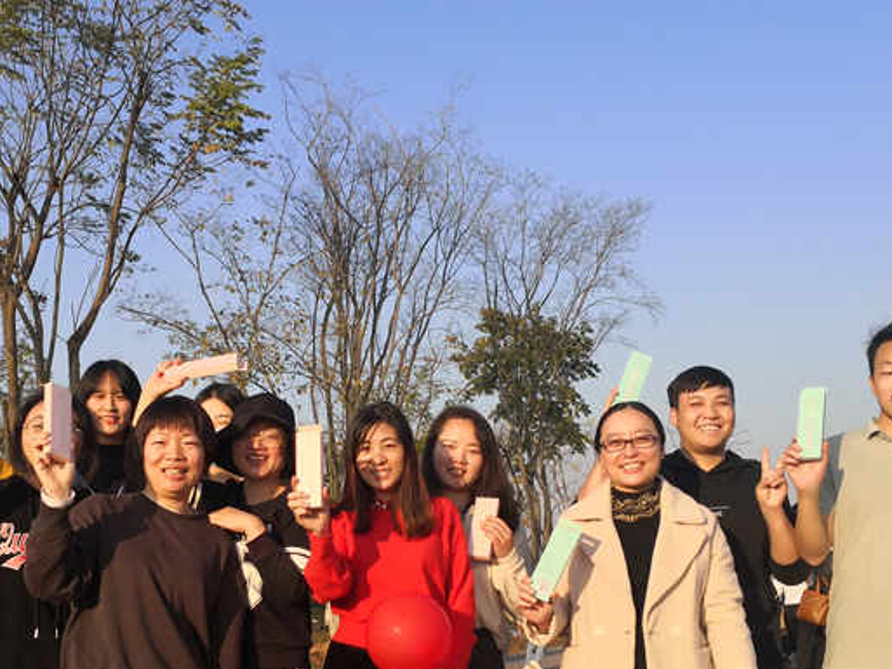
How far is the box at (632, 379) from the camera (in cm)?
348.0
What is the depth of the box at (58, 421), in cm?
288.0
